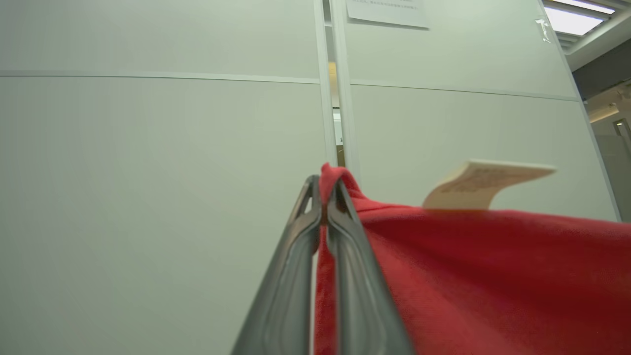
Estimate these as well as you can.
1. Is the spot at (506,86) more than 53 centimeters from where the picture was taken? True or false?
True.
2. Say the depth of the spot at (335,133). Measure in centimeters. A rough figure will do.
59 centimeters.
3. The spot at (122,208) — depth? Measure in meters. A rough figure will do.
0.48 meters.
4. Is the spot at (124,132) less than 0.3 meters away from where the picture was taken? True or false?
False.
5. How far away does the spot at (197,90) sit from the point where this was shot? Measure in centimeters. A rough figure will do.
55 centimeters.
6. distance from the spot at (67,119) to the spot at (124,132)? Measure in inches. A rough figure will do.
5 inches.
